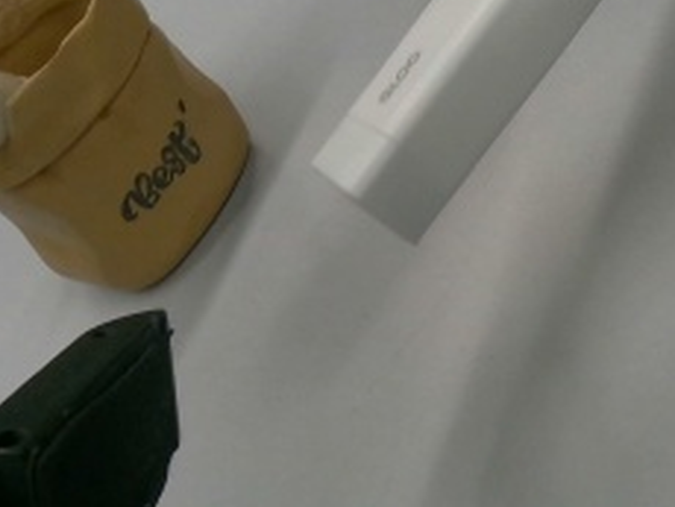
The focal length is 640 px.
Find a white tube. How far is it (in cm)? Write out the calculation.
Pixel: (512, 4)
Endpoints: (419, 21), (522, 99)
Span in the image = √((522 - 419)² + (99 - 21)²) = 129 px
Real span ≈ 2.2 cm
Distance from the camera = focal length · real span / span in the image = 640 · 2.2 / 129 = 10.9 cm
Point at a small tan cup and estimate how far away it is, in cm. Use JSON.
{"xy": [110, 174], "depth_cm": 18.3}
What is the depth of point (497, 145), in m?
0.192
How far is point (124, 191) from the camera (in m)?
0.188
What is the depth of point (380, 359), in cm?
17.8
